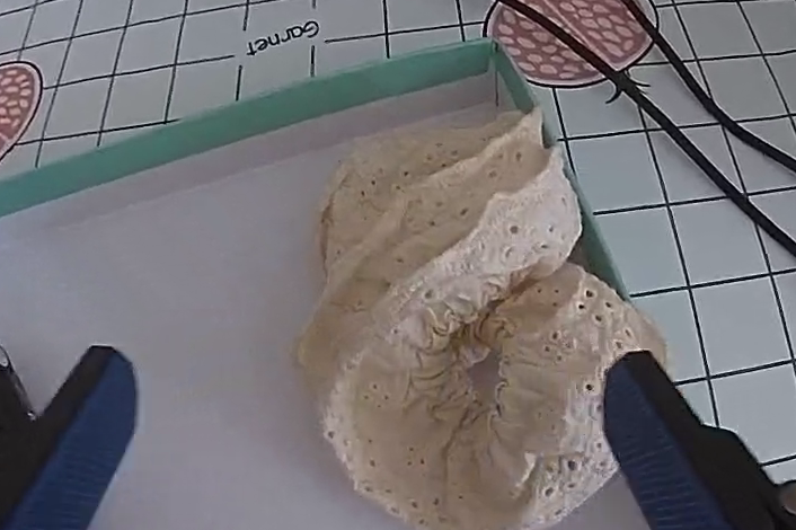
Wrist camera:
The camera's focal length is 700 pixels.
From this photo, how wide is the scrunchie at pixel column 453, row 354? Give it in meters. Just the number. 0.070
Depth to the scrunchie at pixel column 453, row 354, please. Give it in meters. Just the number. 0.164
